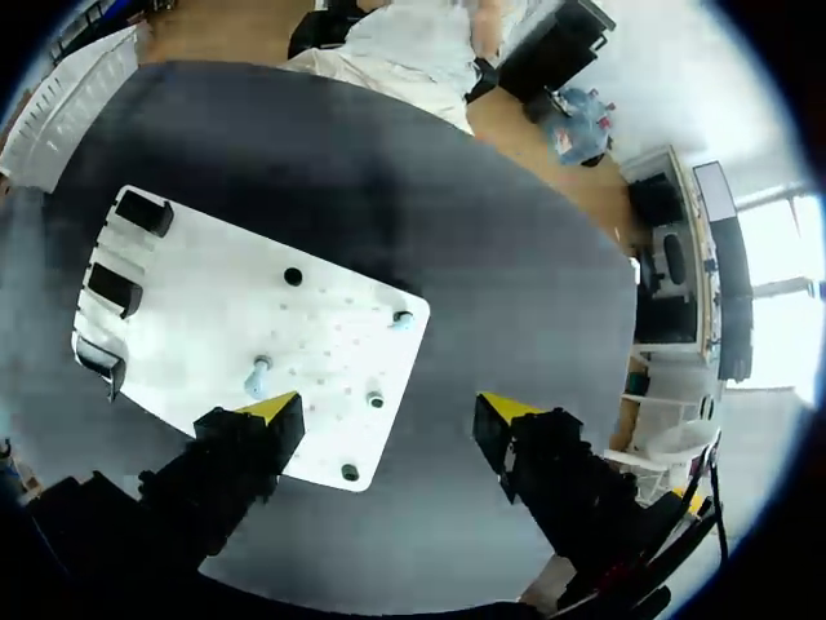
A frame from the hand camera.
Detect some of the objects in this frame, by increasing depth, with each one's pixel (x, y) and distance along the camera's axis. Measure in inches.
white board: [218, 296], 6.3 in
clear plastic bag: [578, 132], 45.0 in

